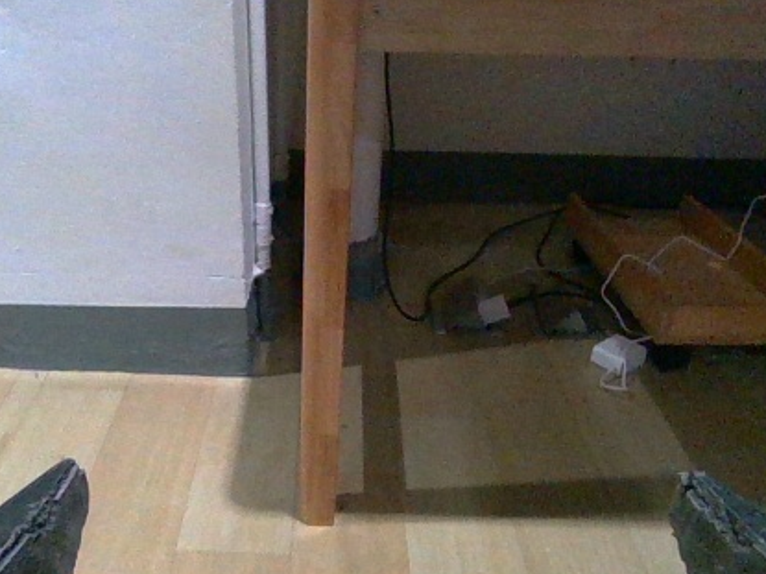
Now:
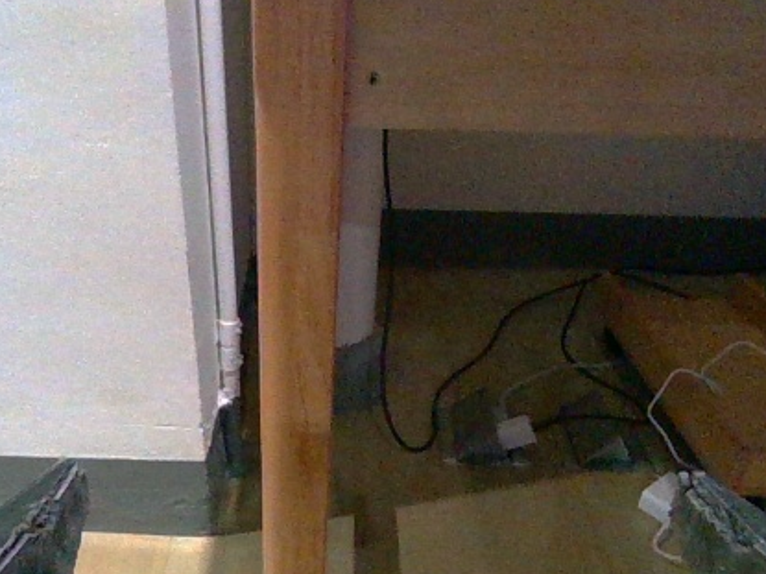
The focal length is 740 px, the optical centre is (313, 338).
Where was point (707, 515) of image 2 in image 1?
on the gripper
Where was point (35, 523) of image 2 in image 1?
on the gripper
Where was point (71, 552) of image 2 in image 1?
on the gripper
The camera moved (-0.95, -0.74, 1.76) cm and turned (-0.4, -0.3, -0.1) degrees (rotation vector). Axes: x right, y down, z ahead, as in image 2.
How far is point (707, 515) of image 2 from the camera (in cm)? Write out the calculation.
Match in image 1: it moves with the camera, so can't triangulate
Estimated depth ≈ 9.4 cm
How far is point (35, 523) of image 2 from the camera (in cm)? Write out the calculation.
Match in image 1: it moves with the camera, so can't triangulate
Estimated depth ≈ 8.6 cm
